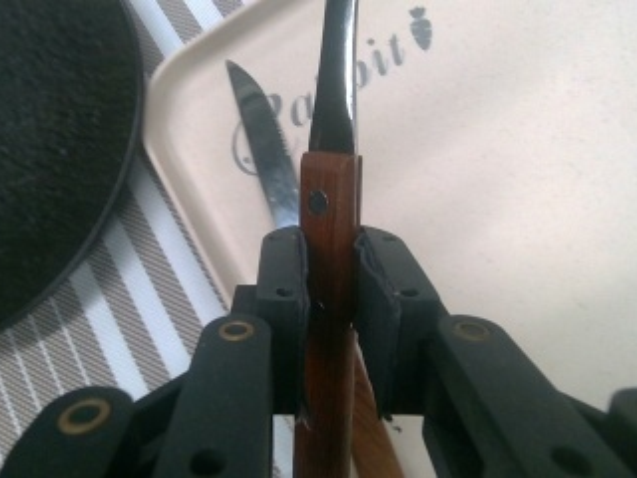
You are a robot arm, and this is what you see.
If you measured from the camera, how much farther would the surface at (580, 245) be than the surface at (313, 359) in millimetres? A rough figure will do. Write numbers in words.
Sixty-nine millimetres.
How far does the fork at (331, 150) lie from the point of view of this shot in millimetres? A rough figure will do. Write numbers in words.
Ninety-five millimetres.
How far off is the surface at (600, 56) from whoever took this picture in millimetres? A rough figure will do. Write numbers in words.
One hundred seventy-six millimetres.
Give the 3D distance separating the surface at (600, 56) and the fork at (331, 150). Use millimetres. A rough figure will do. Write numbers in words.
One hundred forty-three millimetres.
